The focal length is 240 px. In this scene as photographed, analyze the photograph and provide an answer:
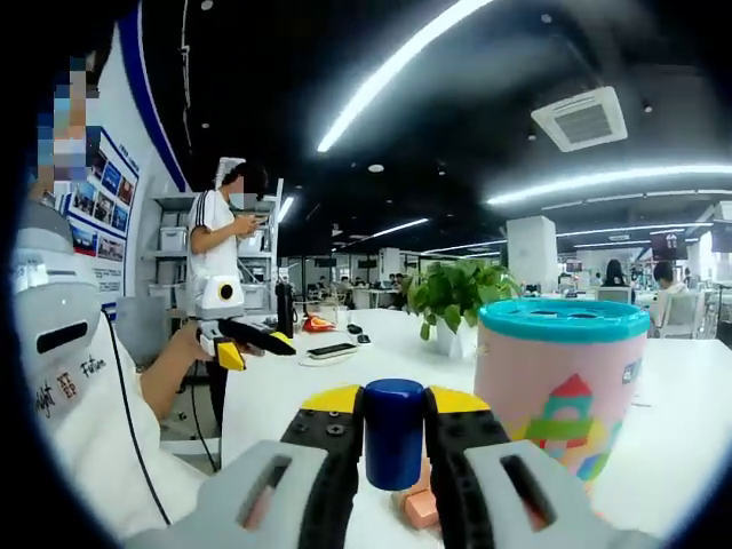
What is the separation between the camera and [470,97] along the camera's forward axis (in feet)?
5.693

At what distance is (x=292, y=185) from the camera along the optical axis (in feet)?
12.672

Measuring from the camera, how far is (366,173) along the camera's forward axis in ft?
11.701

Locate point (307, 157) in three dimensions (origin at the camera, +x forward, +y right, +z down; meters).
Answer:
(2.994, -1.128, -1.749)

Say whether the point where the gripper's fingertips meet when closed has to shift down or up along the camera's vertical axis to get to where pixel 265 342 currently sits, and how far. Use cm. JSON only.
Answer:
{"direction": "down", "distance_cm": 3.1}

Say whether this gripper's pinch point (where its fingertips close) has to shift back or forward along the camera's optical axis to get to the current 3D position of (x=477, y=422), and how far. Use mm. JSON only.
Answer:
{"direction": "back", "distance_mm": 56}

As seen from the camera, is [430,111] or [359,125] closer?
[430,111]

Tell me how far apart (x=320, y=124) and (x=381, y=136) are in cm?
76.4

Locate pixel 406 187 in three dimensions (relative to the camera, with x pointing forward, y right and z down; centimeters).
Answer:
(402.8, 36.7, -163.3)

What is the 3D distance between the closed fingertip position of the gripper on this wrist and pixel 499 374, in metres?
0.104

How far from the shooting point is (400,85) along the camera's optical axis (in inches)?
66.75

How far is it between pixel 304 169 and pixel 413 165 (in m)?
1.694

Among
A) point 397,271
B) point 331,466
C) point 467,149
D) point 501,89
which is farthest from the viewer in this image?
point 397,271

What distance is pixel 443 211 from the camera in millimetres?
5069

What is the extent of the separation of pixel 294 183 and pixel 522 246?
516.0cm

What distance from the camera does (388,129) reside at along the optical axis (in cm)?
245.0

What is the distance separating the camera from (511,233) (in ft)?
17.539

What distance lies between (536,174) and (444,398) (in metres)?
4.053

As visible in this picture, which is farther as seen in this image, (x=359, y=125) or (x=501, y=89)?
(x=359, y=125)

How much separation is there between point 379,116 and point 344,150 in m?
0.865

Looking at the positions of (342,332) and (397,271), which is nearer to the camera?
(342,332)

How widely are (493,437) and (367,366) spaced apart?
0.603 metres

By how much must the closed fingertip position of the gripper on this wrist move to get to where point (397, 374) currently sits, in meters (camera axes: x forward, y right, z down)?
(0.439, 0.018, 0.182)

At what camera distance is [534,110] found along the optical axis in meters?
1.482

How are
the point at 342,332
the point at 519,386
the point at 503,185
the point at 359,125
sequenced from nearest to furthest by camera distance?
the point at 519,386 < the point at 342,332 < the point at 359,125 < the point at 503,185

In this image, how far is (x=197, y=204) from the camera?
91.1 cm

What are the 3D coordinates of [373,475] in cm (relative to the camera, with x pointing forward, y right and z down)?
(9.8, -0.7, 10.6)
